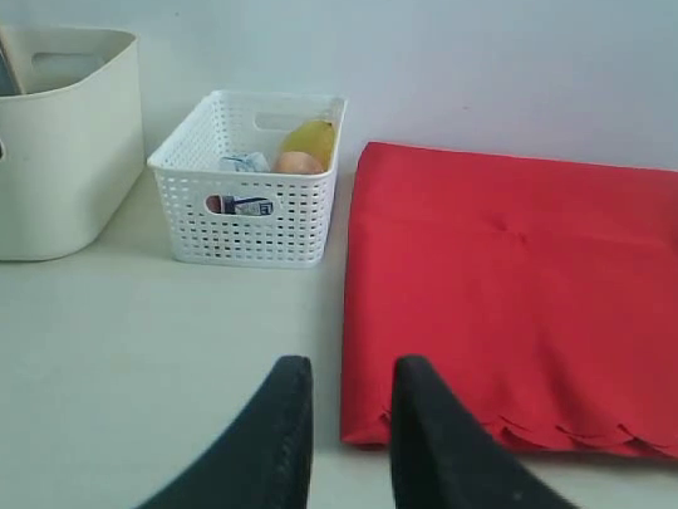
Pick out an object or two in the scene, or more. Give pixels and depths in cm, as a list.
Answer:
- basket (252, 202): 48.7 cm
- cloth (540, 292): 48.0 cm

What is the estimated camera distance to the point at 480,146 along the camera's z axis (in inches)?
26.38

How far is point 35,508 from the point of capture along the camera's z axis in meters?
0.322

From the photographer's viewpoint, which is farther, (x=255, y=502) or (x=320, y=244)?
(x=320, y=244)

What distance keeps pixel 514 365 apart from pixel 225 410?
0.184 meters

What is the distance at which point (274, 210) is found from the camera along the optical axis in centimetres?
49.0

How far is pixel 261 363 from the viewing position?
0.418m

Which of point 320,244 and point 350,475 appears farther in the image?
point 320,244

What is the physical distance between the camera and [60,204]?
500mm

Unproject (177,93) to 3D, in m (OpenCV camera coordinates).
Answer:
(-0.175, -0.174, 0.669)

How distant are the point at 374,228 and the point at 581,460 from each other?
0.835 ft

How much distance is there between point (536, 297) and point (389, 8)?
0.317m

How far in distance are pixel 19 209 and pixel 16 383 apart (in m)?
0.154

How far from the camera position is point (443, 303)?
460 millimetres

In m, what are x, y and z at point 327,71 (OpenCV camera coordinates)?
(-0.012, -0.191, 0.638)

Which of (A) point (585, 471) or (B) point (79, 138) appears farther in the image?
(B) point (79, 138)

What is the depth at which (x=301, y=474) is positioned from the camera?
0.103m

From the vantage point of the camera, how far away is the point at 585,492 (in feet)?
1.115
